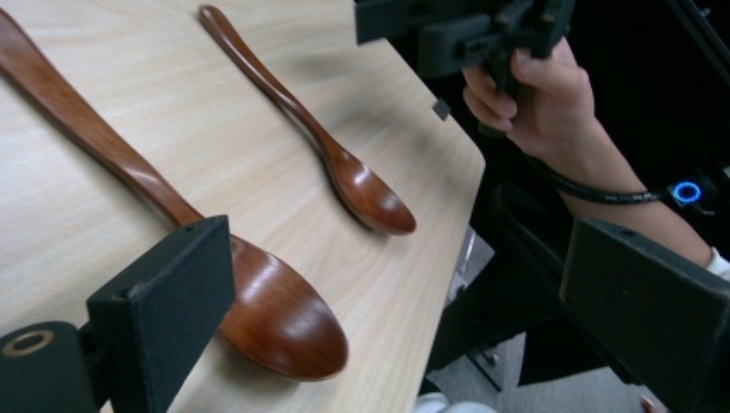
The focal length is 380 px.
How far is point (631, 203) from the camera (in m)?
0.326
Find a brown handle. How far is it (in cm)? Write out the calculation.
Pixel: (26, 64)
Edges: (72, 140), (98, 115)
Span in the image = sqrt((98 - 72)^2 + (140 - 115)^2) = 36 px
Real span: about 1.3 cm
Depth = focal length * real span / span in the image = 380 * 1.3 / 36 = 13.7 cm
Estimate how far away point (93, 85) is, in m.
0.152
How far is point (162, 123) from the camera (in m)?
0.165
